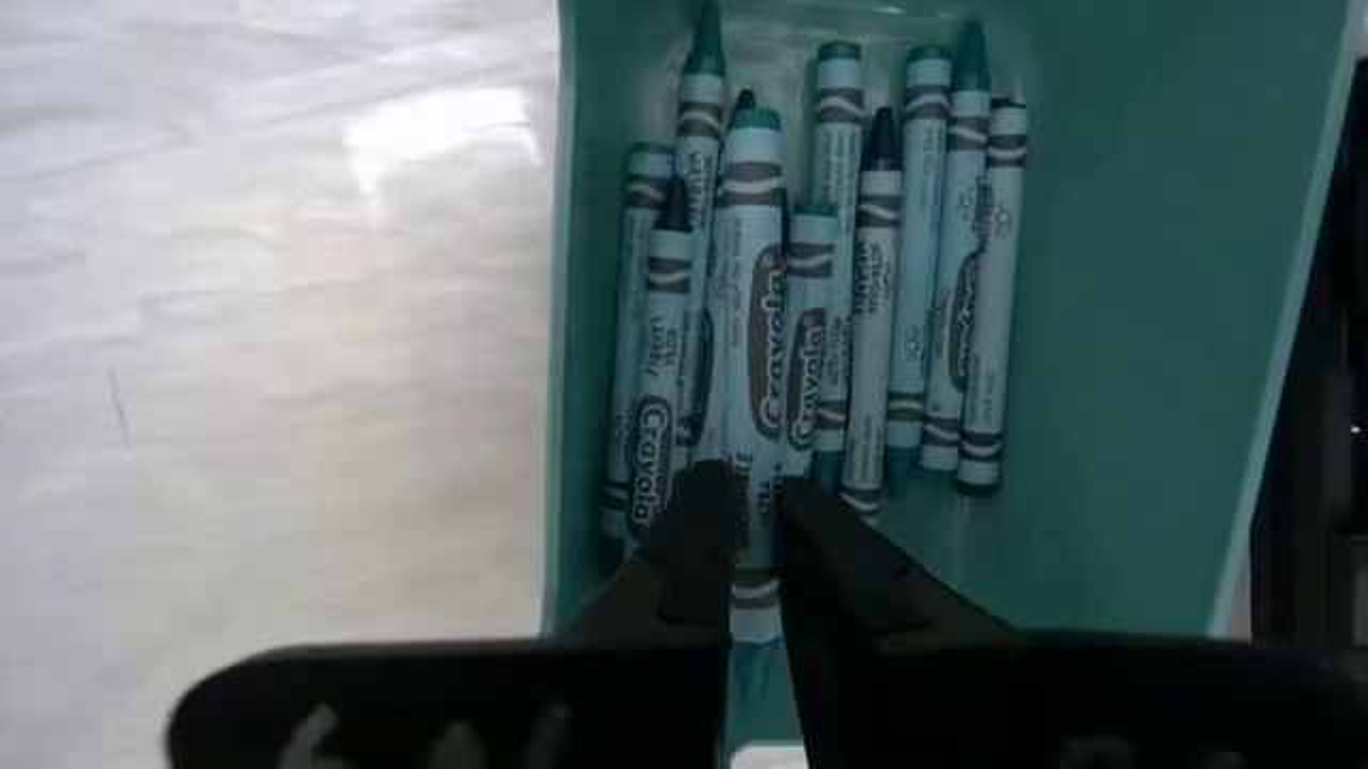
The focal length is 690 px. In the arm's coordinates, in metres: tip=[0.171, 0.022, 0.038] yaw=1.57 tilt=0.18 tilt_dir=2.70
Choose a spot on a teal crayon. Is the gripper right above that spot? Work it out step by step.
Teal crayon: pixel (747, 406)
Where the gripper would land: (722, 428)
Error right in the picture ≈ 0.000 m
Error up in the picture ≈ 0.012 m
Picture right, in the arm's axes = (cos(yaw), sin(yaw)) = (cos(1.57), sin(1.57)) = (0.001, 1.000)
Picture up, in the arm's axes = (-sin(yaw), cos(yaw)) = (-1.000, 0.001)
Move = error right * picture right + error up * picture up = 0.000 * (0.001, 1.000) + 0.012 * (-1.000, 0.001) = (-0.012, 0.000) m
New position = tip + move = (0.171, 0.022) + (-0.012, 0.000) = (0.159, 0.022) m
Length of the move = sqrt((-0.012)^2 + 0.000^2) = 0.012 m
Lined up (within 0.02 m)? 0.012 < 0.02, so yes
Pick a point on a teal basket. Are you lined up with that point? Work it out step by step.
Teal basket: pixel (1112, 321)
Where the gripper would land: (722, 428)
Error right in the picture ≈ 0.066 m
Error up in the picture ≈ 0.027 m
Picture right, in the arm's axes = (cos(yaw), sin(yaw)) = (cos(1.57), sin(1.57)) = (0.001, 1.000)
Picture up, in the arm's axes = (-sin(yaw), cos(yaw)) = (-1.000, 0.001)
Move = error right * picture right + error up * picture up = 0.066 * (0.001, 1.000) + 0.027 * (-1.000, 0.001) = (-0.027, 0.066) m
New position = tip + move = (0.171, 0.022) + (-0.027, 0.066) = (0.144, 0.088) m
Length of the move = sqrt((-0.027)^2 + 0.066^2) = 0.071 m
Lined up (within 0.02 m)? 0.071 >= 0.02, so no
